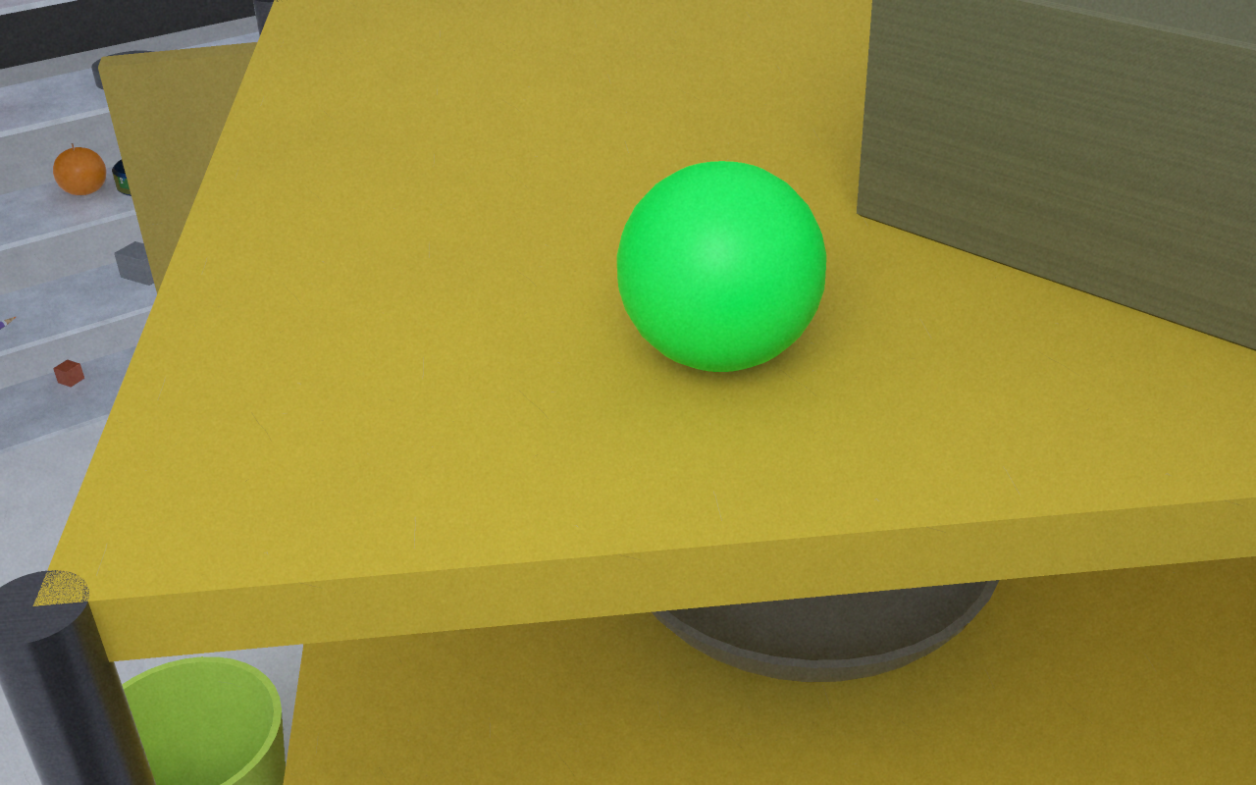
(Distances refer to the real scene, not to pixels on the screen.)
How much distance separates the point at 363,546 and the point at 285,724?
1.459ft

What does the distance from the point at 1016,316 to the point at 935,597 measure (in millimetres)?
169

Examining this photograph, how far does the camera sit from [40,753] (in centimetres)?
21.4

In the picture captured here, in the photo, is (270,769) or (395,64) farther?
(270,769)

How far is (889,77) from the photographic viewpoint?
0.944 feet

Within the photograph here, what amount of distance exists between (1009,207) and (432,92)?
0.181 m

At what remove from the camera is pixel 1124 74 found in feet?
0.823

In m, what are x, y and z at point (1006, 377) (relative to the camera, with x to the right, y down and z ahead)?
(0.073, -0.003, 0.252)

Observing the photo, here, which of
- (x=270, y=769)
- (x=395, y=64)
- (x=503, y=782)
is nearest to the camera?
(x=503, y=782)

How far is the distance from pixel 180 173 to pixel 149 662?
1.126ft

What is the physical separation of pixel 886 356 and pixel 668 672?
18.0 centimetres

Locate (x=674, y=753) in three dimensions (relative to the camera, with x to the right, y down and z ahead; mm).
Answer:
(14, 105, 382)

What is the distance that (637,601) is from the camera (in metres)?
0.219

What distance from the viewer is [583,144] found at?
35.1 centimetres

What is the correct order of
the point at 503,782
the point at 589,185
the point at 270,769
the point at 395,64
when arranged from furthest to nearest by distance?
1. the point at 270,769
2. the point at 395,64
3. the point at 503,782
4. the point at 589,185

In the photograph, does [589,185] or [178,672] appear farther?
[178,672]

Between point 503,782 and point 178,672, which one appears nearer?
point 503,782

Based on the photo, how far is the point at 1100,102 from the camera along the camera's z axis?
10.10 inches

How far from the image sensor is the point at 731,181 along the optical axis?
0.776 feet

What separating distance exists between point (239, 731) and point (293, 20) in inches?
11.31

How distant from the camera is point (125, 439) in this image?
244 millimetres

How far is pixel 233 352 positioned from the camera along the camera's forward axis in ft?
0.879

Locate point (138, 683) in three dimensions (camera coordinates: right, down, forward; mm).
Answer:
(-194, 115, 522)
